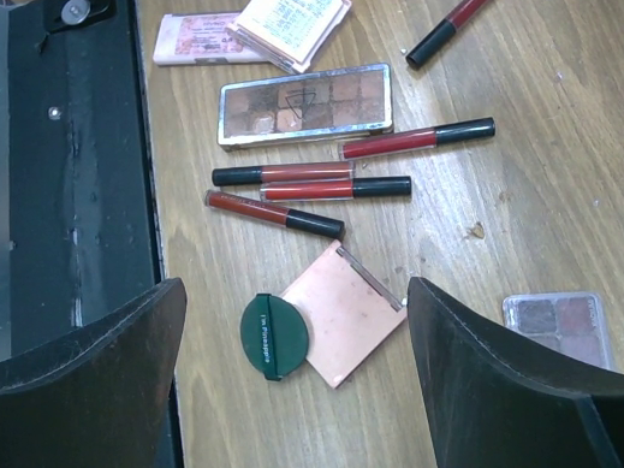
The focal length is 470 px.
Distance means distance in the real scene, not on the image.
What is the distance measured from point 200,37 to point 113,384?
1.124 feet

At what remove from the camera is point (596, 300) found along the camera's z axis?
0.268 metres

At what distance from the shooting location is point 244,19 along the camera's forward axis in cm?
34.9

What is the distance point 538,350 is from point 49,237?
381 mm

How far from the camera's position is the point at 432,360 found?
0.394 feet

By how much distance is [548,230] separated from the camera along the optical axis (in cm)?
29.0

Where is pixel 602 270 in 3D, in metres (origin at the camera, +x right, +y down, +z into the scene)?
(0.173, 0.021, 0.278)

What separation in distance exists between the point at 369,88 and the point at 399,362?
0.187 m

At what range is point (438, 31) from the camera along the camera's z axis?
32.8 centimetres

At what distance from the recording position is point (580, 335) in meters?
0.266

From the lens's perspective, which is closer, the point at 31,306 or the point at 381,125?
the point at 381,125

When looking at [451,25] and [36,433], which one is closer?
[36,433]

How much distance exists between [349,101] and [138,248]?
0.190 metres

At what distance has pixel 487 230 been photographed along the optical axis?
29.9cm

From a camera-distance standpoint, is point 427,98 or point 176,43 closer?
point 427,98

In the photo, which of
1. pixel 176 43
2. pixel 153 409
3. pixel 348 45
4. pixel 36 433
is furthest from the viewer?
pixel 176 43

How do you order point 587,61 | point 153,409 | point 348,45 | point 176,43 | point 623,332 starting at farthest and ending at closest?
1. point 176,43
2. point 348,45
3. point 587,61
4. point 623,332
5. point 153,409

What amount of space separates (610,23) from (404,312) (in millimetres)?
241

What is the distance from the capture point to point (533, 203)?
0.296 metres

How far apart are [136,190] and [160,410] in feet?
0.898

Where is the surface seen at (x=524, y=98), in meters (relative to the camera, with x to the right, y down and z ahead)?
(0.144, -0.092, 0.315)

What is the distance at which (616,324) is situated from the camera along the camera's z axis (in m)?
0.269

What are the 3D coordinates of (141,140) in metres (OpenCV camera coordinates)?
(-0.139, -0.076, 0.382)
